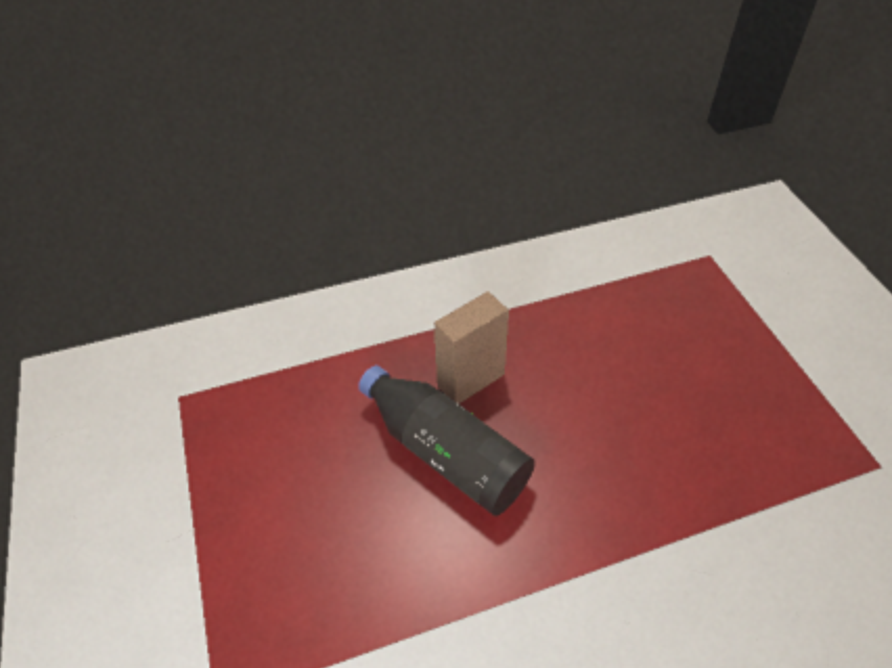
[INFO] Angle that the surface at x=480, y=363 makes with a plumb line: 0 deg
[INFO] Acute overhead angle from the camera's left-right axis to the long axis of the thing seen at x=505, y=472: 42 deg
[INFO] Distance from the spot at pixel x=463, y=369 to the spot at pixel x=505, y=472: 117 mm
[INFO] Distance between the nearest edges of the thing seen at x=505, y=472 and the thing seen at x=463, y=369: 15 mm
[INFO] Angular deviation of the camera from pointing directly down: 40 deg
